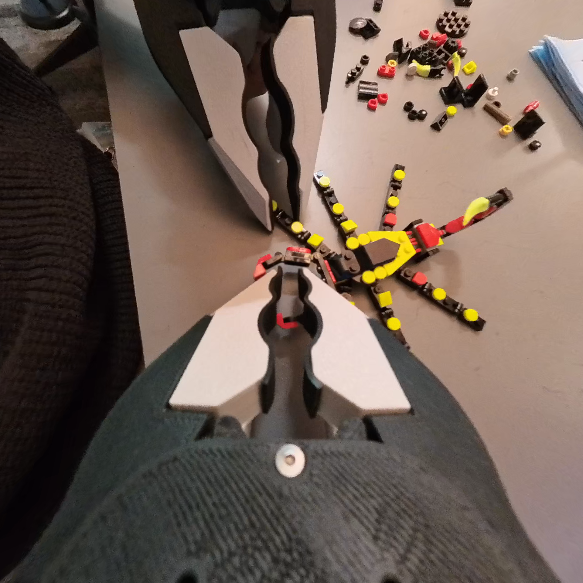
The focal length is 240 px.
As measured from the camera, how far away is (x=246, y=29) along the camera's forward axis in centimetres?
13.1

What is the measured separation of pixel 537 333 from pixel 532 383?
0.035 m

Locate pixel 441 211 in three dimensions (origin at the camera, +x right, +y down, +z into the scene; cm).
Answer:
(11.6, -6.2, 18.9)

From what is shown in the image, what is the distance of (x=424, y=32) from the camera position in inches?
9.18

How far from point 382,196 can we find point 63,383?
0.773 feet

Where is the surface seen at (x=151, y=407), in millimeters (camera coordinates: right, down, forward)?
(-36, 30, 64)

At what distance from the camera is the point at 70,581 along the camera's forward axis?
36mm

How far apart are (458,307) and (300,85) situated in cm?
16.6

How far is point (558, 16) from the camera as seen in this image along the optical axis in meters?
0.253

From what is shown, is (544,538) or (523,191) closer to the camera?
(544,538)

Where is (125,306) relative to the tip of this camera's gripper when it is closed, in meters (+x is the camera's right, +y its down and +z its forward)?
(-0.116, 0.025, 0.018)

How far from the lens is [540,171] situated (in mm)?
203

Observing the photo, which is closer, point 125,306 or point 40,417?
point 40,417

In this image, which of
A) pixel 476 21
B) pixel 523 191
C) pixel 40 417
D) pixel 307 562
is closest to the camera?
pixel 307 562

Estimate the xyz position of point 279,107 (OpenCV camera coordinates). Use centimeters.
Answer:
(-0.7, -10.9, 14.6)

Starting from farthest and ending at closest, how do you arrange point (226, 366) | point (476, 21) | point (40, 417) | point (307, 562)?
point (476, 21)
point (40, 417)
point (226, 366)
point (307, 562)

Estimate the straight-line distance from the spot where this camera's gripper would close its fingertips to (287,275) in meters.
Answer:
0.017

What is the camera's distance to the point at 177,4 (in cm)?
10.5

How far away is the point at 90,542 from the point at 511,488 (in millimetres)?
206

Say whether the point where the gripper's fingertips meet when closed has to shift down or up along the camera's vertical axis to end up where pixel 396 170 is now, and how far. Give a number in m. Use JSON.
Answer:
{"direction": "up", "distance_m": 0.077}

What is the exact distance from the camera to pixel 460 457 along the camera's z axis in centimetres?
5.4

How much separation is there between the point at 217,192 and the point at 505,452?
0.254 metres

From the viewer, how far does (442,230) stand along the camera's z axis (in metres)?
0.168

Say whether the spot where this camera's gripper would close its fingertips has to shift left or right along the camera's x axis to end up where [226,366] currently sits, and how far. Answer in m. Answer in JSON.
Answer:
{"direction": "left", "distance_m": 0.020}

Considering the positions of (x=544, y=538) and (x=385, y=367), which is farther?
(x=544, y=538)

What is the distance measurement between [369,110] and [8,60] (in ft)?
0.813

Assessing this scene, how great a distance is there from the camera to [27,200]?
0.137 meters
